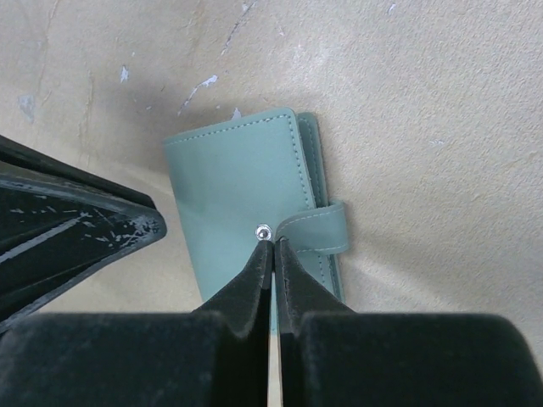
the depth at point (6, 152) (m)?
0.135 meters

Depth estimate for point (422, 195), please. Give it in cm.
15.5 centimeters

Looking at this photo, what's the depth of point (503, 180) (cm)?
14.1 centimeters

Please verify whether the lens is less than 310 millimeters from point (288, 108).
yep

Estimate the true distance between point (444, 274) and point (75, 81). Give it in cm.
22.2 centimeters

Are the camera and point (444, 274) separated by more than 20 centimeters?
nope

